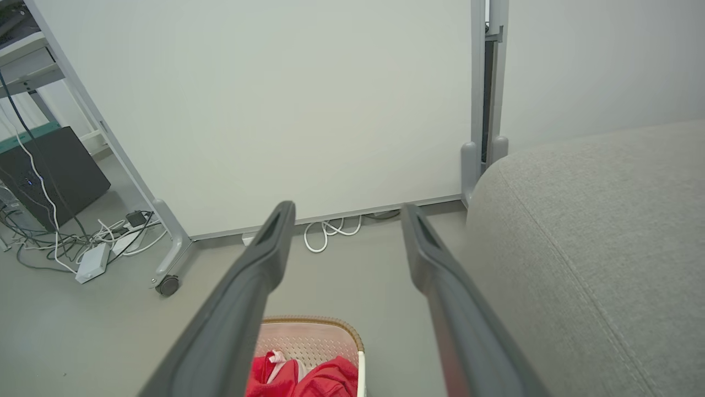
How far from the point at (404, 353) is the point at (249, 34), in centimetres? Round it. about 76 cm
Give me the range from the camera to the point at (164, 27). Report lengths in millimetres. about 586 mm
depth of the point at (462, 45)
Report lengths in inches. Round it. about 23 in
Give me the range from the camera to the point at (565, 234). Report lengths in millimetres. about 269 mm
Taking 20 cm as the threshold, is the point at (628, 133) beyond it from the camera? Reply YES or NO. YES
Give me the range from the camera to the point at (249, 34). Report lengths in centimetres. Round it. about 59 cm
